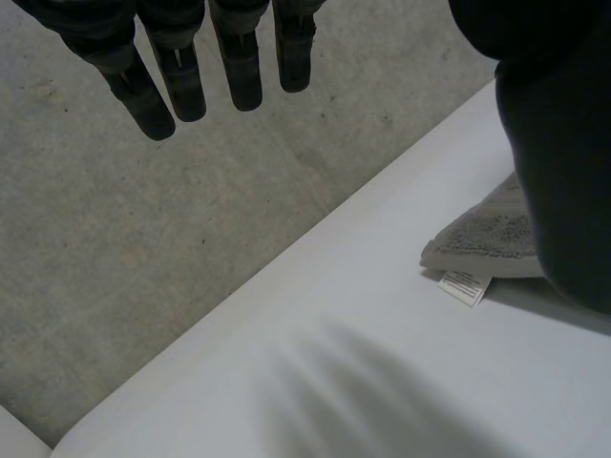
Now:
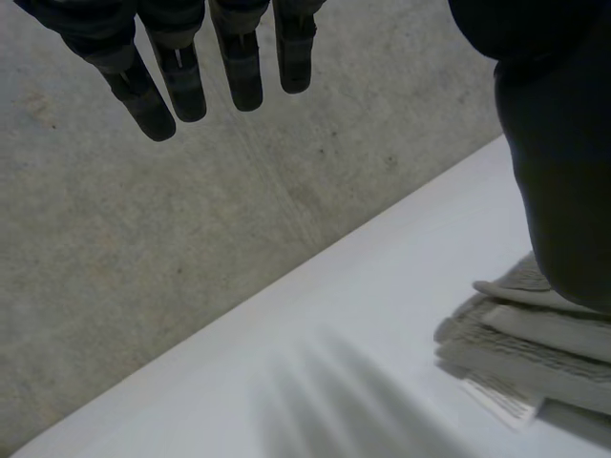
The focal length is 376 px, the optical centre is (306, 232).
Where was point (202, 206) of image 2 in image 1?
[218, 177]
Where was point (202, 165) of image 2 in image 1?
[213, 137]
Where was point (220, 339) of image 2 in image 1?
[255, 295]
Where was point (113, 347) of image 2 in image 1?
[148, 321]
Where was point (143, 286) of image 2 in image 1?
[170, 259]
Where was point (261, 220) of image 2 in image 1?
[274, 186]
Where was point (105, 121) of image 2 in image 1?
[115, 101]
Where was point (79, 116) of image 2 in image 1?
[90, 98]
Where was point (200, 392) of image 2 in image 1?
[257, 334]
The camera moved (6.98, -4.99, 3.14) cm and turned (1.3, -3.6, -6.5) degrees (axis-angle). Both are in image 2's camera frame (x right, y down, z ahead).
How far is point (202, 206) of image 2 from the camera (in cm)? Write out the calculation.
Same point in image 1: (218, 177)
Lens distortion: small
Without the rotation = (218, 177) rotated by (-1.3, 3.6, 6.5) degrees = (249, 178)
Shift in x = 249 - 202 = 47 px
Pixels from centre = 249 - 306 = -57 px
Depth = (focal length * move right - pixels from centre * move ahead) / shift = (376 * 6.98 - (-57) * 3.14) / 47 = (2624.48 - (-178.98)) / 47 = 2803.46 / 47 = 59.6 cm
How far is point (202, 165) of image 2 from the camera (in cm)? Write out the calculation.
Same point in image 1: (213, 137)
Lens distortion: small
Without the rotation = (213, 137) rotated by (-1.3, 3.6, 6.5) degrees = (249, 139)
Shift in x = 249 - 202 = 47 px
Pixels from centre = 249 - 306 = -57 px
Depth = (focal length * move right - pixels from centre * move ahead) / shift = (376 * 6.98 - (-57) * 3.14) / 47 = (2624.48 - (-178.98)) / 47 = 2803.46 / 47 = 59.6 cm
